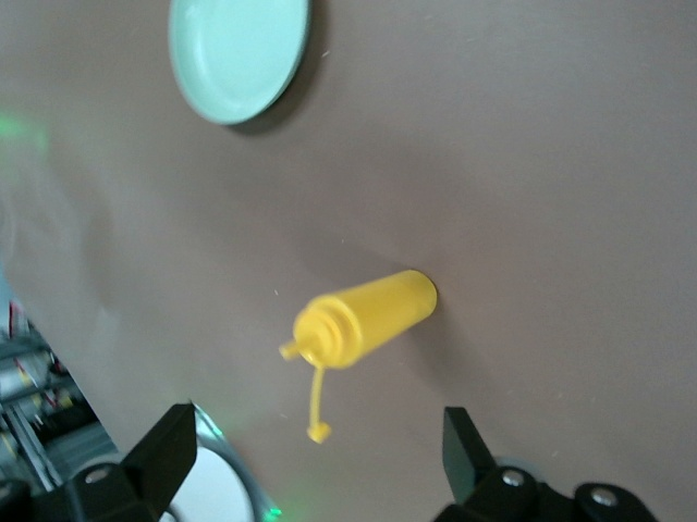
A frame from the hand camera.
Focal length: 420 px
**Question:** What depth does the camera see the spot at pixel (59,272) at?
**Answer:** Around 0.773 m

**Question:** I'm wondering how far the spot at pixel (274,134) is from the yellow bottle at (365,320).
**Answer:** Around 0.267 m

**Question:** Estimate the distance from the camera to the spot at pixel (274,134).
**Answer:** Around 0.451 m

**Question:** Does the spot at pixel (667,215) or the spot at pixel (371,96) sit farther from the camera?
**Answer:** The spot at pixel (371,96)

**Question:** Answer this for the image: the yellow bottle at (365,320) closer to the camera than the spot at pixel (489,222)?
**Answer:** Yes

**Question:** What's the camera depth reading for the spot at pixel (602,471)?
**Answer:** Around 0.317 m

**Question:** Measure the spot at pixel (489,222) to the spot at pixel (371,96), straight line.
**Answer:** Around 0.157 m

